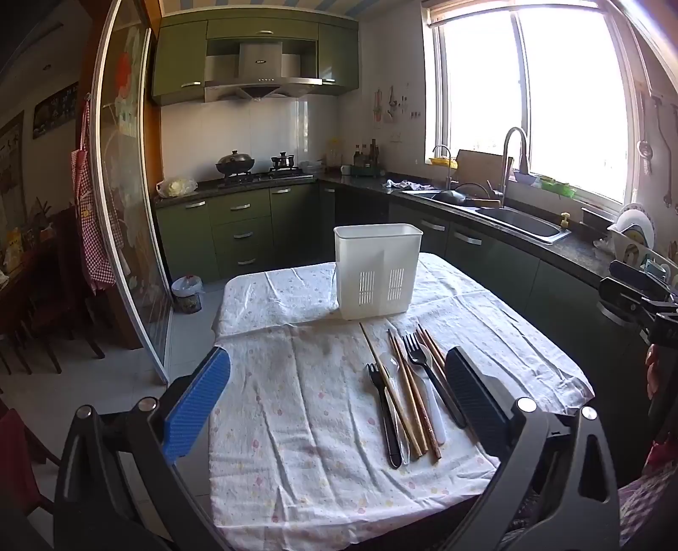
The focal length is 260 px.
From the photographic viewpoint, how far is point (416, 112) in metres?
1.54

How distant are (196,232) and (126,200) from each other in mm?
699

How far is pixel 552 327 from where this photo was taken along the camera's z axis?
1.980 feet

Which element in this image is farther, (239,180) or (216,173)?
(216,173)

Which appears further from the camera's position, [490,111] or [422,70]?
[422,70]

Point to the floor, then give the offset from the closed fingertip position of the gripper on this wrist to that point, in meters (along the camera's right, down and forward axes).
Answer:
[187, 335], offset (-0.960, 0.332, 1.321)

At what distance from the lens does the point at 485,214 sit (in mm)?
1007

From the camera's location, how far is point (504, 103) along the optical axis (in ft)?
3.43

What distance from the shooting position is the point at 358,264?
416 millimetres

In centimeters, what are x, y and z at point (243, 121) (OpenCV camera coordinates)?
(-83.7, -139.7, 193.2)

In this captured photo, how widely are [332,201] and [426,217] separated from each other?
0.93 m

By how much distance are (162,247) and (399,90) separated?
2.18 m

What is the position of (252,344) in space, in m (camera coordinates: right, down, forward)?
(-0.140, 0.110, 0.407)

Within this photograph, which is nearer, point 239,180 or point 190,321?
point 190,321

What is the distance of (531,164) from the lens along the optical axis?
1.06 meters

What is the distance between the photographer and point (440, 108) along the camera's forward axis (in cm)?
146.8

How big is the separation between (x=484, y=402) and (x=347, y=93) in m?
2.71

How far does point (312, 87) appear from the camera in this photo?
1.75 metres
